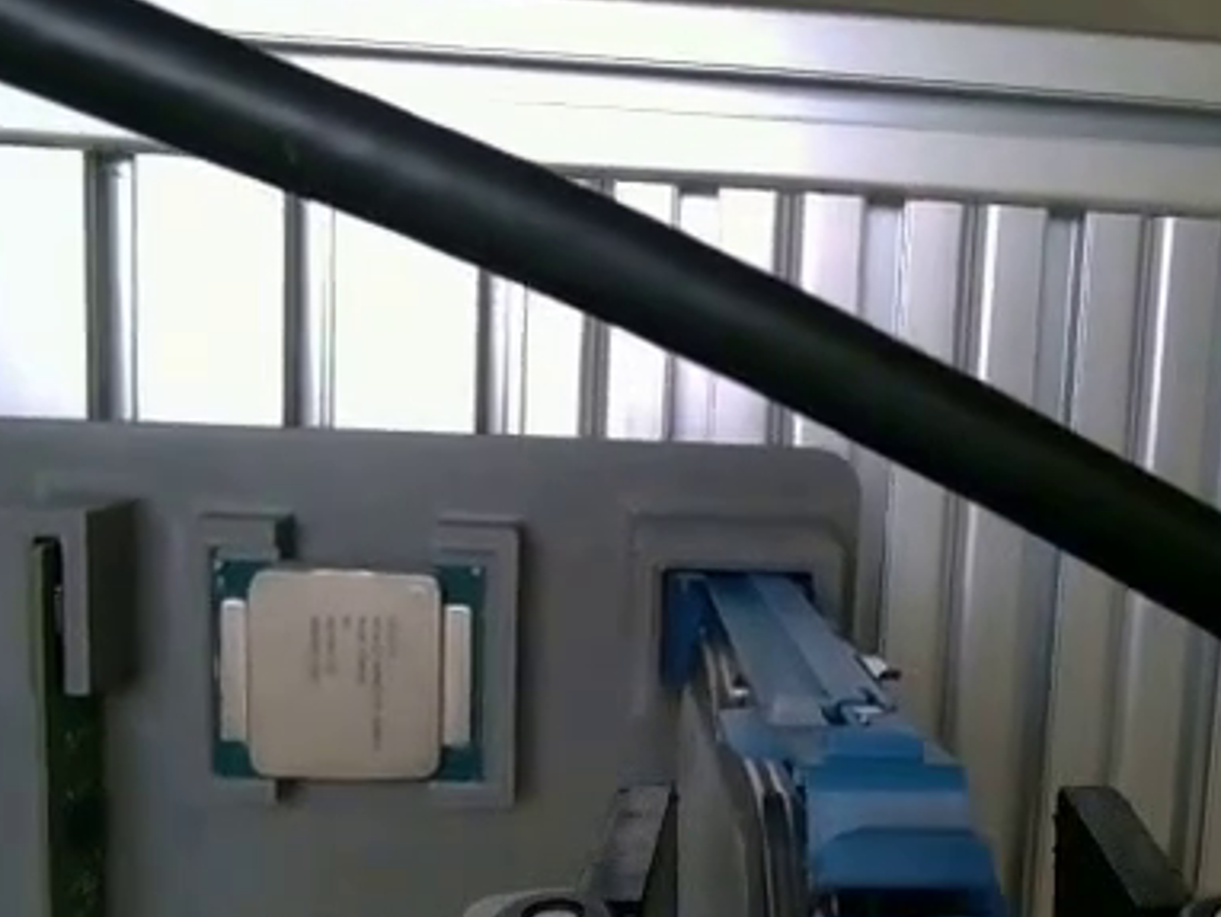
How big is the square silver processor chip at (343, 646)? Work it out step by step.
Physical span ≈ 4.2 cm
Opposite edges: (343, 570), (343, 778)
Apparent span = 778 - 570 = 208 px
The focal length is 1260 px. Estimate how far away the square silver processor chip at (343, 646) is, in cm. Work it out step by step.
Depth = focal length · physical span / apparent span = 1260 · 4.2 / 208 = 25.4 cm
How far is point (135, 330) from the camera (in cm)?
25.5
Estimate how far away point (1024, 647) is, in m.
0.282
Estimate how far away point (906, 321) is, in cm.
27.1
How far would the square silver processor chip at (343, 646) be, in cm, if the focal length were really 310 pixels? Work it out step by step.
Depth = focal length · physical span / apparent span = 310 · 4.2 / 208 = 6.3 cm
